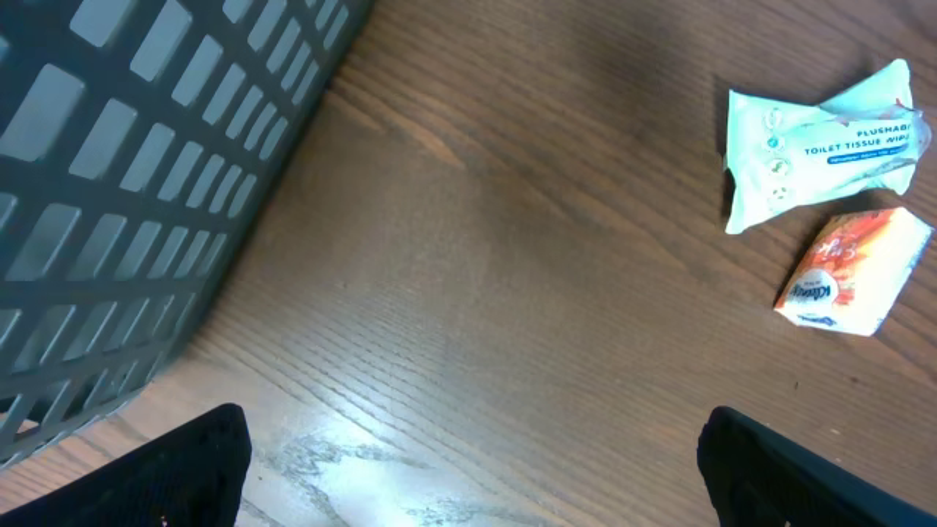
> What translation, sideways and vertical only, points the jaws at the grey basket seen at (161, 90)?
A. left: 10.7 cm / down: 5.5 cm B. right: 10.7 cm / up: 5.5 cm C. right: 10.7 cm / down: 5.5 cm D. left: 10.7 cm / up: 5.5 cm
D. left: 10.7 cm / up: 5.5 cm
> Relative to where the hand is now, is the orange-and-white packet left or right?
A. left B. right
B. right
> How far ahead of the fingertips is the grey basket, measured along the gripper's pointing direction?
A. 10.2 cm B. 3.9 cm C. 6.3 cm
A. 10.2 cm
